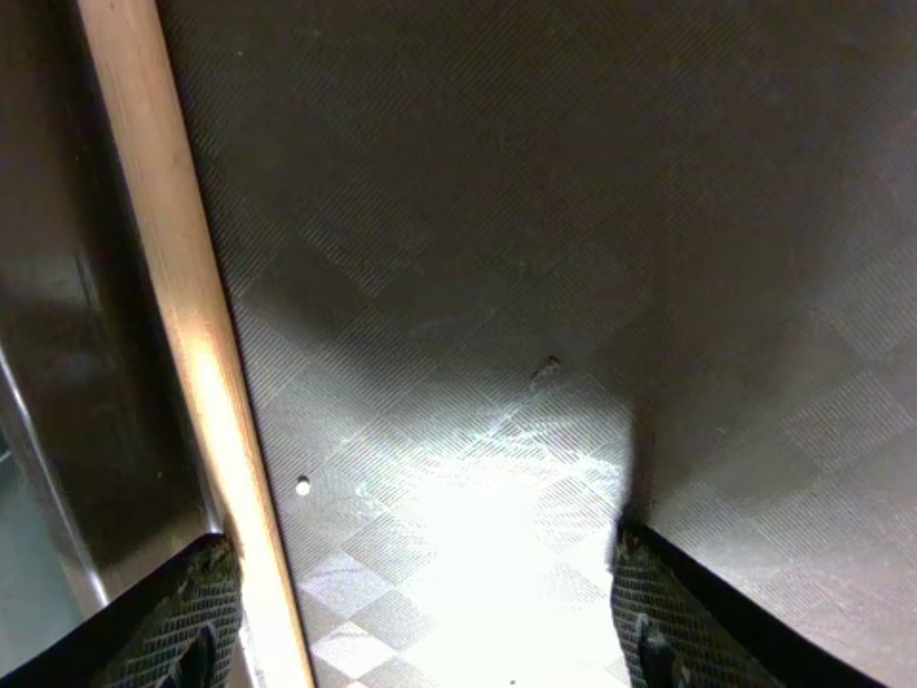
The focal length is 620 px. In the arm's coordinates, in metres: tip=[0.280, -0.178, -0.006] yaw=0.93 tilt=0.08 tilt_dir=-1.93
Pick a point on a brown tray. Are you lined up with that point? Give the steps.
Brown tray: pixel (10, 249)
Spot straight below the gripper: (412, 545)
Offset right in the picture ≈ -0.044 m
Offset up in the picture ≈ 0.052 m
Picture right, in the arm's axes = (cos(yaw), sin(yaw)) = (cos(0.93), sin(0.93)) = (0.598, 0.802)
Picture up, in the arm's axes = (-sin(yaw), cos(yaw)) = (-0.802, 0.598)
Move = offset right × picture right + offset up × picture up = -0.044 × (0.598, 0.802) + 0.052 × (-0.802, 0.598) = (-0.068, -0.004) m
New position = tip + move = (0.280, -0.178) + (-0.068, -0.004) = (0.212, -0.182) m
Distance to move = √((-0.068)² + (-0.004)²) = 0.068 m
Lined up (within 0.02 m)? 0.068 ≥ 0.02, so no
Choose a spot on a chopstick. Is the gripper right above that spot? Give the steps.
Chopstick: pixel (191, 327)
Spot straight below the gripper: (412, 545)
Offset right in the picture ≈ -0.028 m
Offset up in the picture ≈ 0.039 m
Picture right, in the arm's axes = (cos(yaw), sin(yaw)) = (cos(0.93), sin(0.93)) = (0.598, 0.802)
Picture up, in the arm's axes = (-sin(yaw), cos(yaw)) = (-0.802, 0.598)
Move = offset right × picture right + offset up × picture up = -0.028 × (0.598, 0.802) + 0.039 × (-0.802, 0.598) = (-0.048, 0.001) m
New position = tip + move = (0.280, -0.178) + (-0.048, 0.001) = (0.232, -0.177) m
Distance to move = √((-0.048)² + 0.001²) = 0.048 m
Lined up (within 0.02 m)? 0.048 ≥ 0.02, so no
